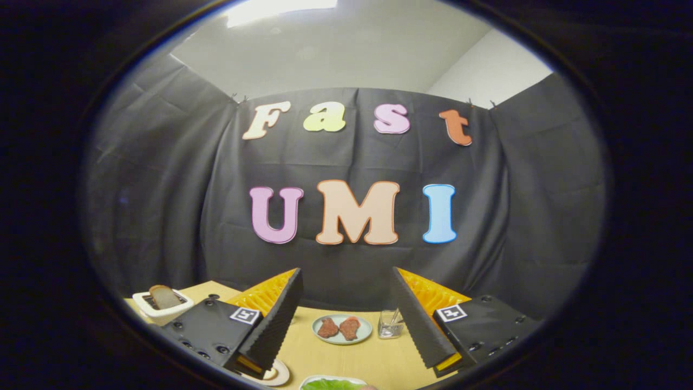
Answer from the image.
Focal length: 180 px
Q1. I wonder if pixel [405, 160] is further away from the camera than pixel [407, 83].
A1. no

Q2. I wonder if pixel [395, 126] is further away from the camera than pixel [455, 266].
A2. yes

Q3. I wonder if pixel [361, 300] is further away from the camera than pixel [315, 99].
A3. no

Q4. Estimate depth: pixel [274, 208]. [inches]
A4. 29.4

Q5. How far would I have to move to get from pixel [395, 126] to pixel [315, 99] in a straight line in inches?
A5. 18.3

